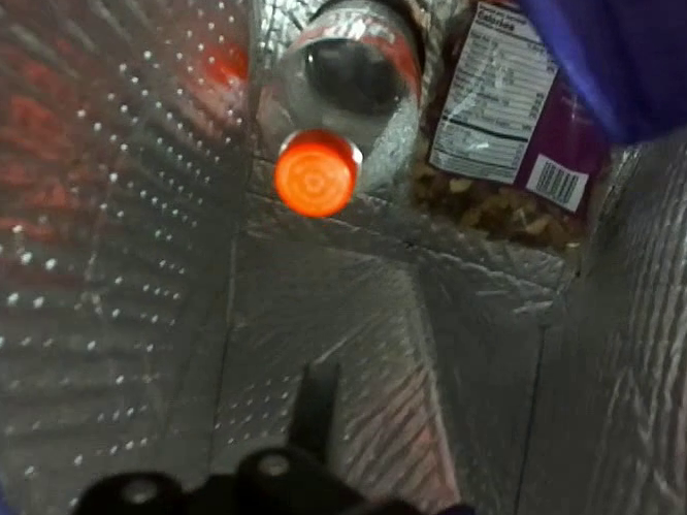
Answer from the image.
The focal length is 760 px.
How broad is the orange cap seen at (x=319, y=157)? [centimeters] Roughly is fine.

approximately 3 cm

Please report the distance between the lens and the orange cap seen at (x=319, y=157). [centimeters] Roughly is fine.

approximately 28 cm

